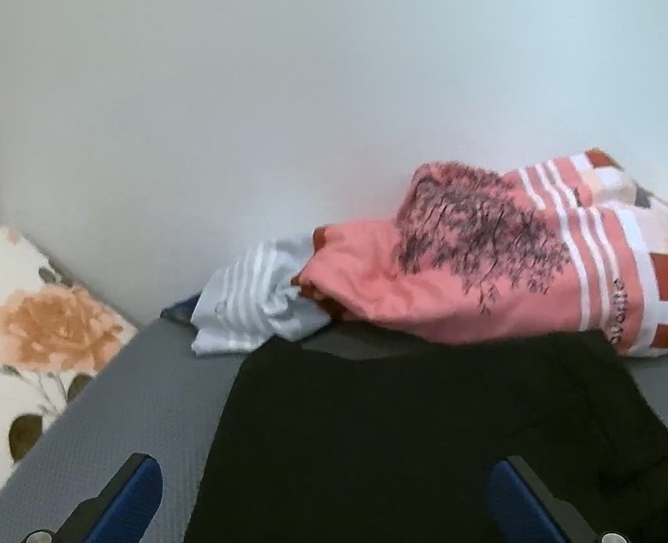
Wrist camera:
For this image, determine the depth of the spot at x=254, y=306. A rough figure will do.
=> 0.38 meters
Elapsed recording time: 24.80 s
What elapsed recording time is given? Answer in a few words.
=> 24.80 s
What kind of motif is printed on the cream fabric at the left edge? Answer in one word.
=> floral
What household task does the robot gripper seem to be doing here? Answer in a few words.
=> handling or folding fabric
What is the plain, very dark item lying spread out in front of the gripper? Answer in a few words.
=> a black cloth or garment
